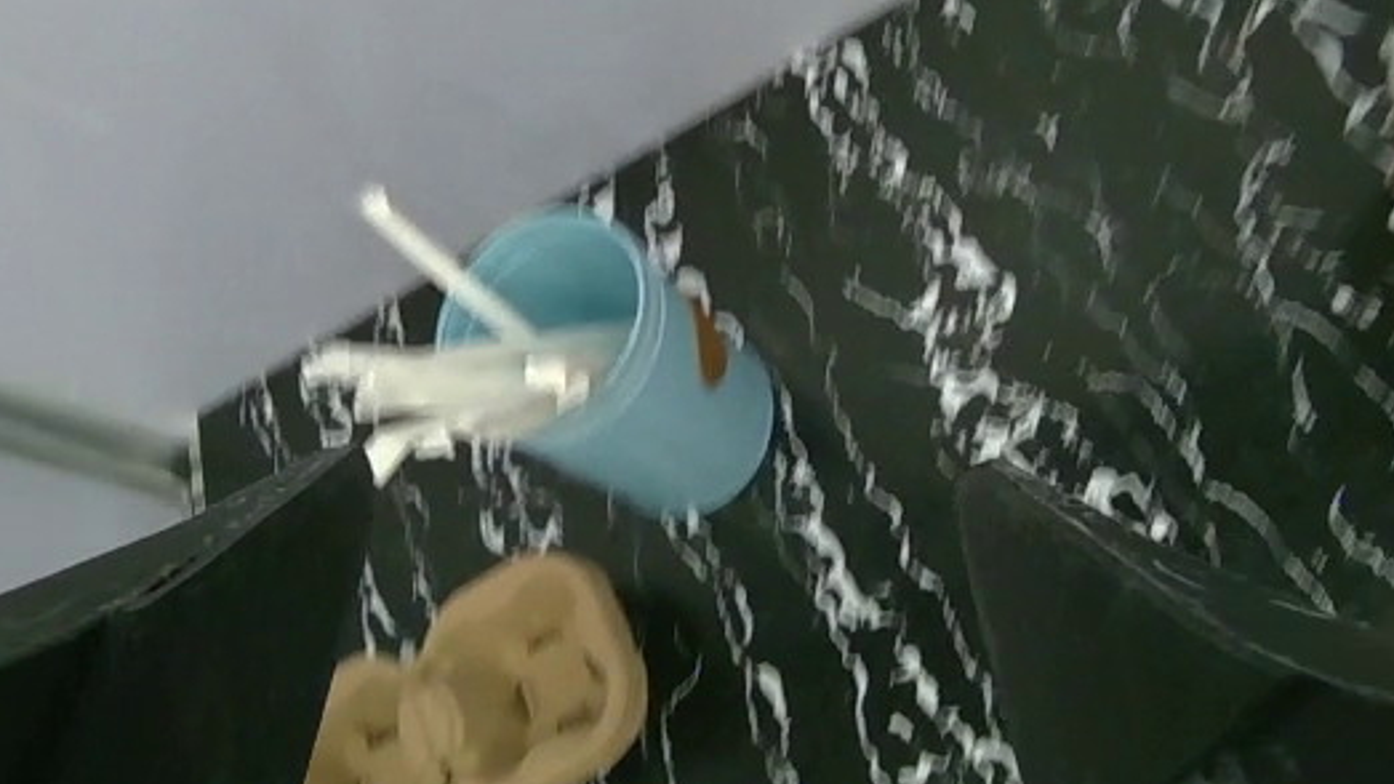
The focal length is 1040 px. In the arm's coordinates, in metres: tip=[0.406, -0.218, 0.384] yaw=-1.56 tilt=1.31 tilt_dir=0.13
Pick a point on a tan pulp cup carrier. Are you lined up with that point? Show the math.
Tan pulp cup carrier: pixel (521, 700)
Where the gripper would land if it went straight down: (1013, 699)
Offset right in the picture: about -0.242 m
Offset up in the picture: about 0.005 m
Picture right, in the arm's axes = (cos(yaw), sin(yaw)) = (cos(-1.56), sin(-1.56)) = (0.011, -1.000)
Picture up, in the arm's axes = (-sin(yaw), cos(yaw)) = (1.000, 0.011)
Move = offset right * picture right + offset up * picture up = -0.242 * (0.011, -1.000) + 0.005 * (1.000, 0.011) = (0.002, 0.242) m
Goal = tip + move = (0.406, -0.218) + (0.002, 0.242) = (0.408, 0.024) m
Length of the move = sqrt(0.002^2 + 0.242^2) = 0.242 m
Lined up (within 0.02 m)? 0.242 >= 0.02, so no
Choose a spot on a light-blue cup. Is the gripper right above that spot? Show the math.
Light-blue cup: pixel (675, 441)
Where the gripper would land if it went straight down: (1013, 699)
Offset right in the picture: about -0.129 m
Offset up in the picture: about 0.112 m
Picture right, in the arm's axes = (cos(yaw), sin(yaw)) = (cos(-1.56), sin(-1.56)) = (0.011, -1.000)
Picture up, in the arm's axes = (-sin(yaw), cos(yaw)) = (1.000, 0.011)
Move = offset right * picture right + offset up * picture up = -0.129 * (0.011, -1.000) + 0.112 * (1.000, 0.011) = (0.111, 0.130) m
Goal = tip + move = (0.406, -0.218) + (0.111, 0.130) = (0.517, -0.088) m
Length of the move = sqrt(0.111^2 + 0.130^2) = 0.171 m
Lined up (within 0.02 m)? 0.171 >= 0.02, so no
